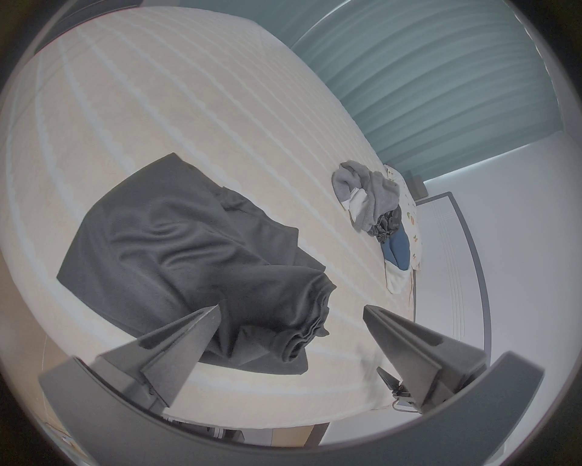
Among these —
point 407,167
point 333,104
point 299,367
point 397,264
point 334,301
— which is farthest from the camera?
point 407,167

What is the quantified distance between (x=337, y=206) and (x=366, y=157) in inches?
23.99

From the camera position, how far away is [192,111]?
184mm

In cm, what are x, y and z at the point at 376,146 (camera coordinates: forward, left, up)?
(127.0, -82.6, 83.3)

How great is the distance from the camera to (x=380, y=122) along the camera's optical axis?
107.6 cm

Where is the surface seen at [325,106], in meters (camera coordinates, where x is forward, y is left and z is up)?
(0.595, -0.167, 0.590)

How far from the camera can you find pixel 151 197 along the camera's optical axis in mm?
127

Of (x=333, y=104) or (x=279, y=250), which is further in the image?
(x=333, y=104)

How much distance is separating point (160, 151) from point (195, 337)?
0.212 m

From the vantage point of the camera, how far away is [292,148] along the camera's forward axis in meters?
0.321

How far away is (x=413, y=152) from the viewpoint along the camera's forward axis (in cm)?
116.2

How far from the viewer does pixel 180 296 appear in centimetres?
12.8

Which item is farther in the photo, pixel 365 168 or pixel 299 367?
pixel 365 168

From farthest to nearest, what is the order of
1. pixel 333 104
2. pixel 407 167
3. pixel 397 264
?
pixel 407 167 → pixel 333 104 → pixel 397 264

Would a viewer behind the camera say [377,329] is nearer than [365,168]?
Yes

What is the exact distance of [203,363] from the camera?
12.7 centimetres

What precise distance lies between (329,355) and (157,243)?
1.081ft

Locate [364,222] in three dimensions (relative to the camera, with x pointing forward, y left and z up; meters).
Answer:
(0.386, -0.196, 0.029)

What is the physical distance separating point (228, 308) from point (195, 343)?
92 mm

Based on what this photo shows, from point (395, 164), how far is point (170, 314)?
1.887m

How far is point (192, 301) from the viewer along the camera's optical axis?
0.436 ft

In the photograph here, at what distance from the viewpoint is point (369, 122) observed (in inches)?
43.89

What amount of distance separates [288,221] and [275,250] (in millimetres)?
66
